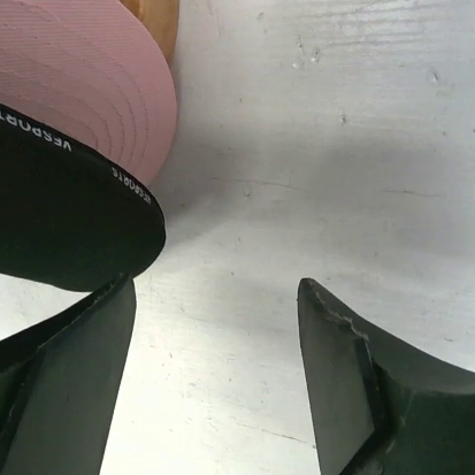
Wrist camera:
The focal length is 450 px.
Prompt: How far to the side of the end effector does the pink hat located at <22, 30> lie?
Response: Left: 1.9 inches.

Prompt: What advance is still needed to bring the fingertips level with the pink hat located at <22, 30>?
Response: 1.3 inches.

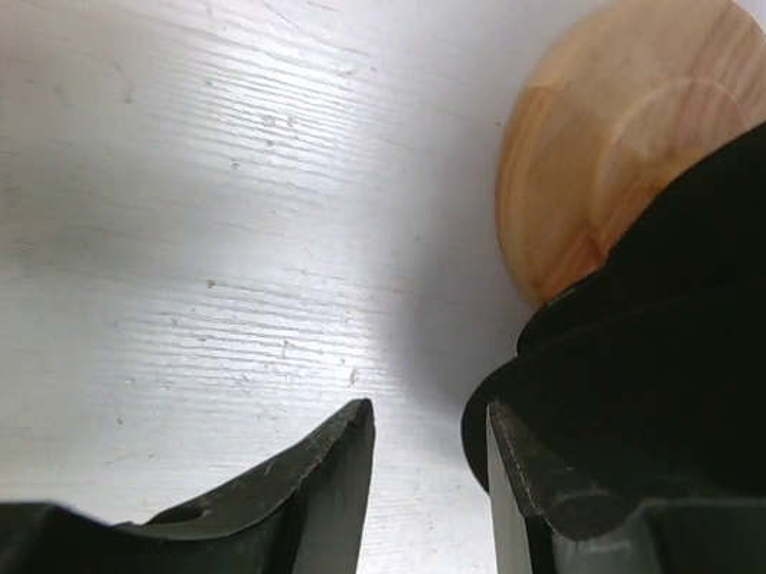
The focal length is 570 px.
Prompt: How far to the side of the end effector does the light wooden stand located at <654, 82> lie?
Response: Right: 3.4 inches.

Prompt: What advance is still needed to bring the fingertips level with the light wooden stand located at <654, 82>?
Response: 5.7 inches.

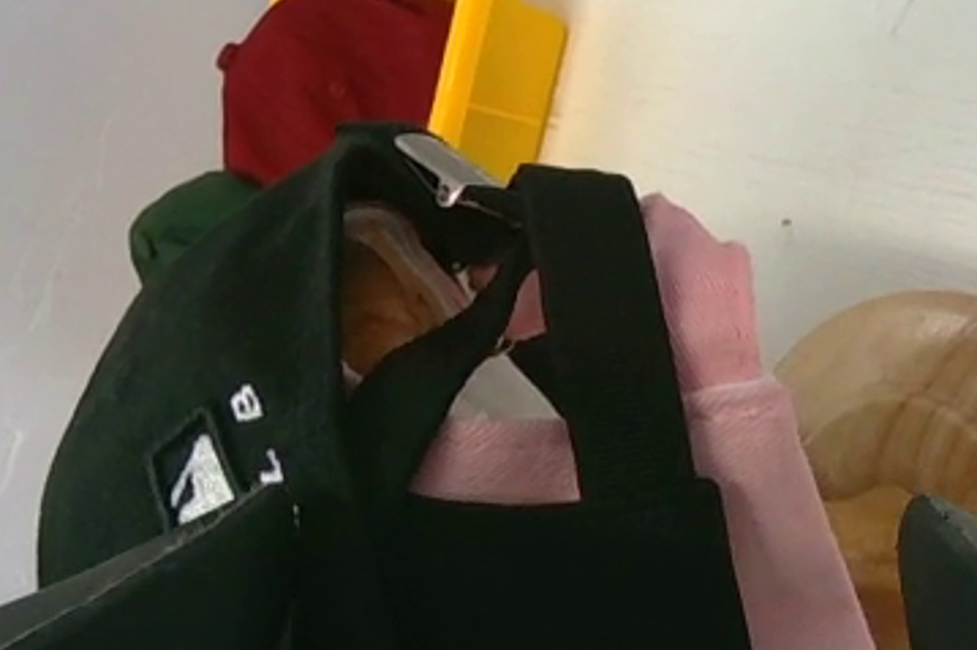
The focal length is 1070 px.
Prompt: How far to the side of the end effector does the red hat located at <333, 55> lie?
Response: Left: 5.8 inches.

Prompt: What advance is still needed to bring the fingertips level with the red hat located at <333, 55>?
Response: 15.0 inches.

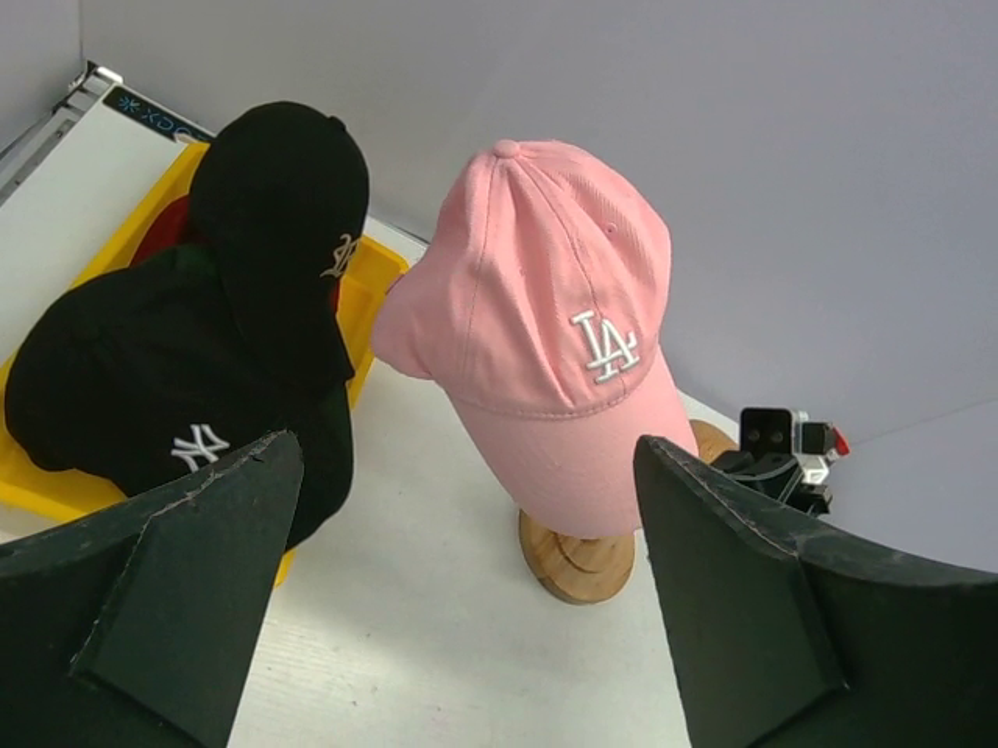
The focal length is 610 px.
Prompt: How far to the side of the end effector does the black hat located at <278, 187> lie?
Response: Left: 6.2 inches.

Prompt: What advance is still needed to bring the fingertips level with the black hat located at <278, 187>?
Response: 12.8 inches.

